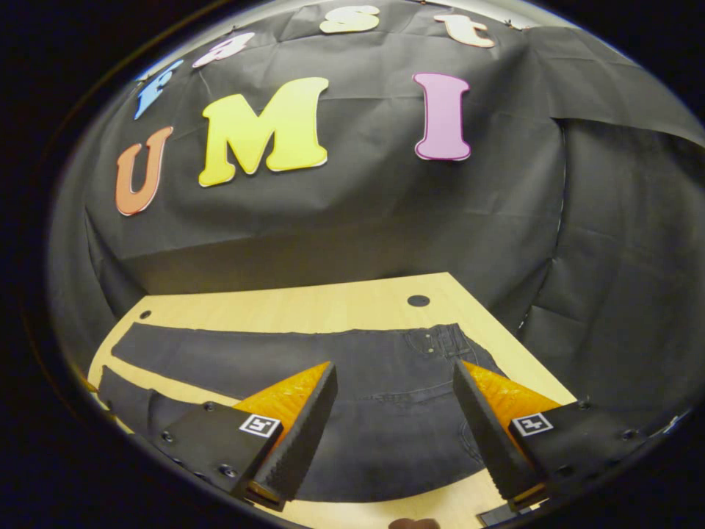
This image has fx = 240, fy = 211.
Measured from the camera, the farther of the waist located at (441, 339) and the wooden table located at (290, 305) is the wooden table.
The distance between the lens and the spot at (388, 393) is 0.284 metres.
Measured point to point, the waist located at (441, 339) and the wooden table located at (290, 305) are 0.385 metres apart.
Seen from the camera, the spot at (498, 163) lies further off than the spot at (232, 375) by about 0.231 metres.
